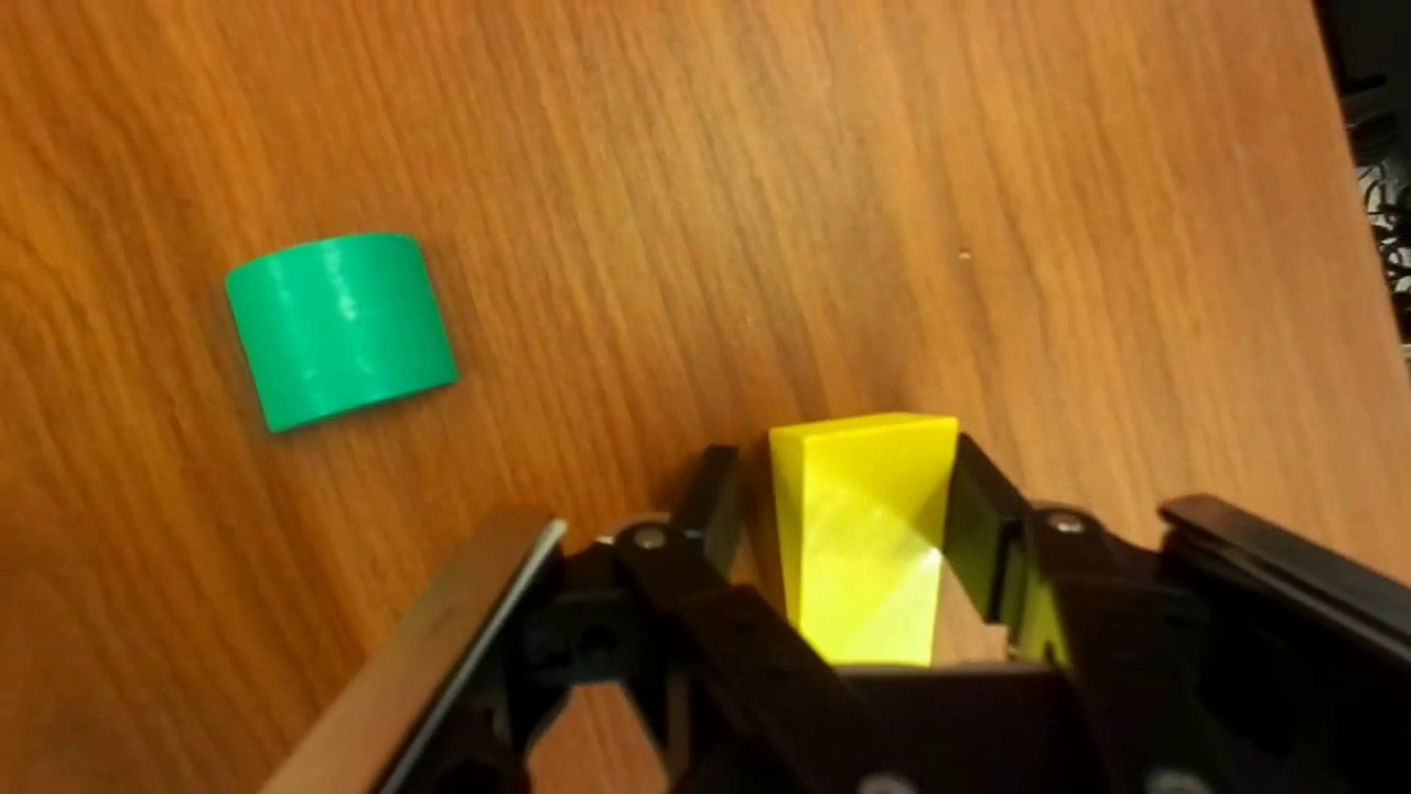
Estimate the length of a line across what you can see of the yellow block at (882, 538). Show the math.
Actual size ≈ 3.2 cm
Edges: (779, 537), (940, 539)
Size in the image = √((940 − 779)² + (539 − 537)²) = 161 px
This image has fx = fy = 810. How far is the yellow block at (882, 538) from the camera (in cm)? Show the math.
Depth = focal length × actual size / size in the image = 810 × 3.2 / 161 = 16.1 cm
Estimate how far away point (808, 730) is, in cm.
7.5
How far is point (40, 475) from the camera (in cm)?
14.9
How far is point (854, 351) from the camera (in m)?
0.175
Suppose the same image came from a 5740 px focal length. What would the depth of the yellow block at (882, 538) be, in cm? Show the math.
Depth = focal length × actual size / size in the image = 5740 × 3.2 / 161 = 114.1 cm
